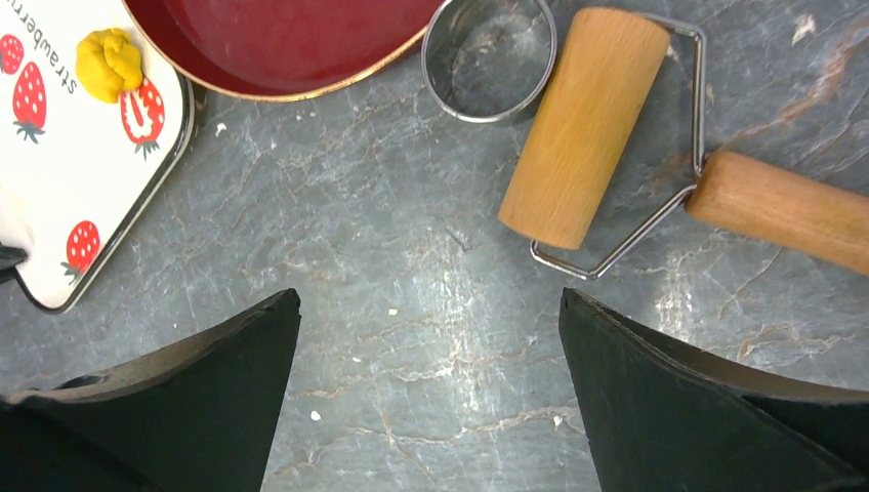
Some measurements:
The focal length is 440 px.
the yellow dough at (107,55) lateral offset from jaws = Left: 21.8 cm.
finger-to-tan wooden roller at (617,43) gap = 12.0 cm.
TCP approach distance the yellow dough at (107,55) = 20.6 cm.
